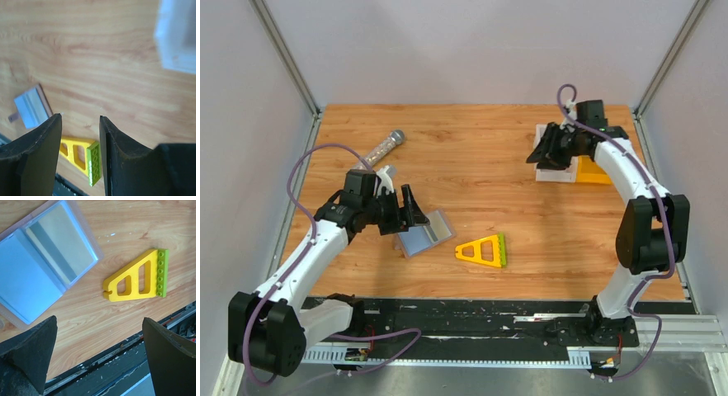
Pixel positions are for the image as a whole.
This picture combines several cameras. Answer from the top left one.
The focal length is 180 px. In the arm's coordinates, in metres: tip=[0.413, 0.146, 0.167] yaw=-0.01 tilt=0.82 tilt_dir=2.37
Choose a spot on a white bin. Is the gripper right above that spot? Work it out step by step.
White bin: pixel (166, 45)
Spot straight below the gripper: (145, 81)
Gap right in the image ≈ 0.041 m
Gap up in the image ≈ 0.056 m
Image right, in the arm's axes = (cos(yaw), sin(yaw)) = (cos(-0.01), sin(-0.01)) = (1.000, -0.010)
Image up, in the arm's axes = (-sin(yaw), cos(yaw)) = (0.010, 1.000)
Move = gap right · image right + gap up · image up = 0.041 · (1.000, -0.010) + 0.056 · (0.010, 1.000) = (0.042, 0.056) m
Goal = tip + move = (0.413, 0.146) + (0.042, 0.056) = (0.455, 0.202) m
Length of the move = √(0.042² + 0.056²) = 0.070 m
Lined up (within 0.02 m)? 0.070 ≥ 0.02, so no
